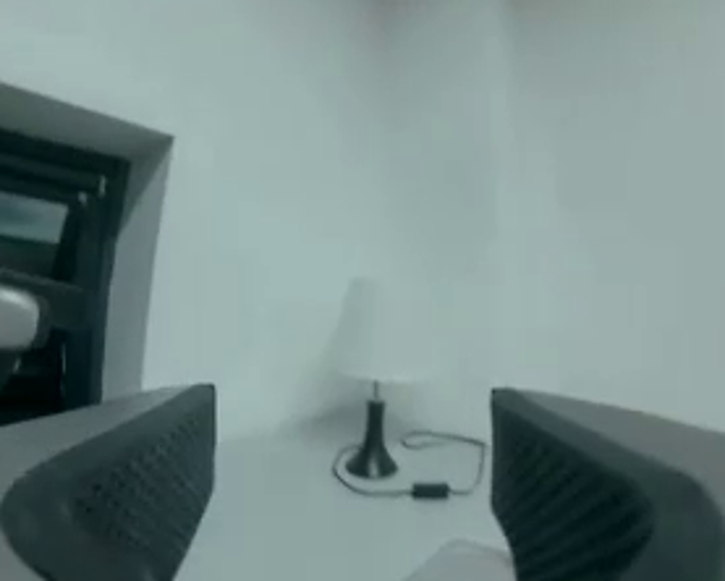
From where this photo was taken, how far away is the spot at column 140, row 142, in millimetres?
About 702 mm from the camera.
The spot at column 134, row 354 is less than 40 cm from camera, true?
Nope
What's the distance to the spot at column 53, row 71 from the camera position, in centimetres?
About 48 cm from the camera.
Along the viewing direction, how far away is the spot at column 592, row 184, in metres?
Roughly 0.91 m.
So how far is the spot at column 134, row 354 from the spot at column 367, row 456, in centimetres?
About 48 cm apart.
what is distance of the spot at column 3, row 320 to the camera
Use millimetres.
127 mm.
